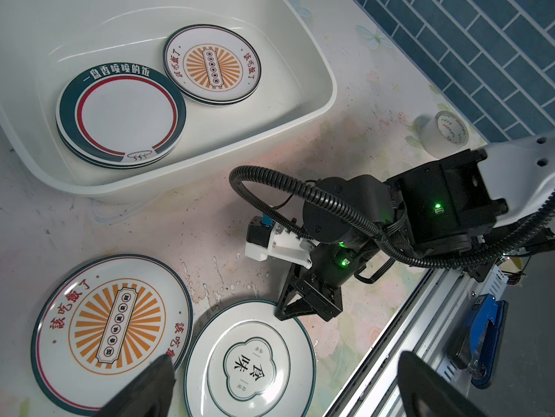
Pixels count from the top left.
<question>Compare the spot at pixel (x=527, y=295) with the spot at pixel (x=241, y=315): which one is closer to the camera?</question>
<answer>The spot at pixel (x=241, y=315)</answer>
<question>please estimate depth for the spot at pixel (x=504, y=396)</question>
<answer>37.2 centimeters</answer>
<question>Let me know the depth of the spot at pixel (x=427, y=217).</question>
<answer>21.0 centimeters</answer>
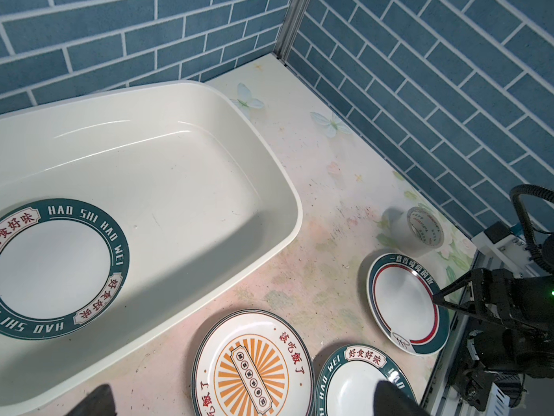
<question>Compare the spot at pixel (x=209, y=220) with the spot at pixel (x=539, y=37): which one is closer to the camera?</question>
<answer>The spot at pixel (x=209, y=220)</answer>
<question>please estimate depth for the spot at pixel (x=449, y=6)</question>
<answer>60.8 centimeters</answer>
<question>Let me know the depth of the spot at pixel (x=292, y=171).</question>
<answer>58.9 centimeters</answer>
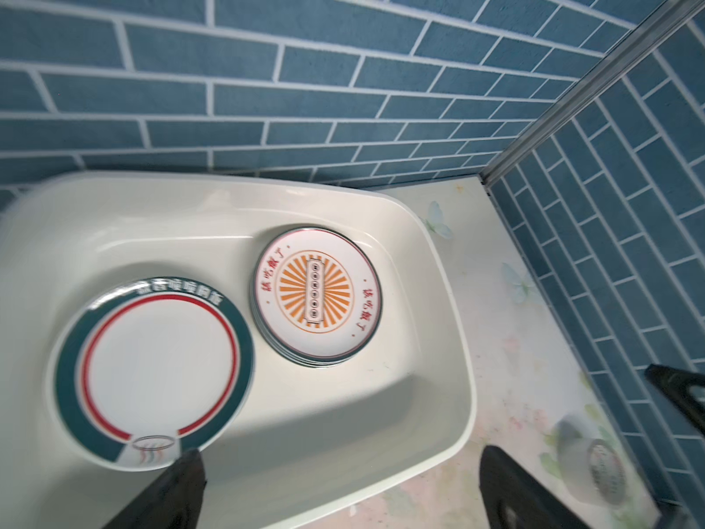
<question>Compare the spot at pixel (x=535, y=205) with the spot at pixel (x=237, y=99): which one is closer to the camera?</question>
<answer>The spot at pixel (x=237, y=99)</answer>
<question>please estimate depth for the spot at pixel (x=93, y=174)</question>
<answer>28.2 centimeters</answer>
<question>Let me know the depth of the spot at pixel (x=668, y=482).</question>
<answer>57.4 centimeters</answer>
